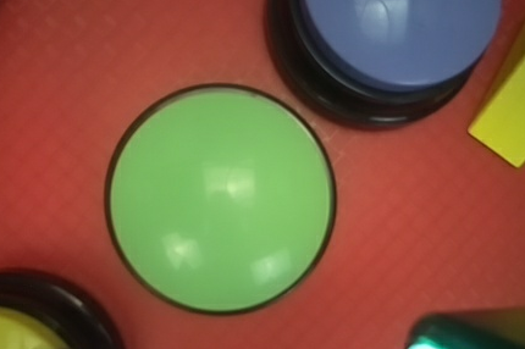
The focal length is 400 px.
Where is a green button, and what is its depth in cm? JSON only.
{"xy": [221, 200], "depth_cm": 12.7}
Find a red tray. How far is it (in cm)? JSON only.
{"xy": [101, 23], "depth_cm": 15.1}
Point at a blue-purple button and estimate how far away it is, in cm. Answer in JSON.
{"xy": [401, 6], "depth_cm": 12.7}
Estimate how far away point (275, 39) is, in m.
0.148
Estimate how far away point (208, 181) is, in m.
0.127
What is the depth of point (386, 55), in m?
0.129
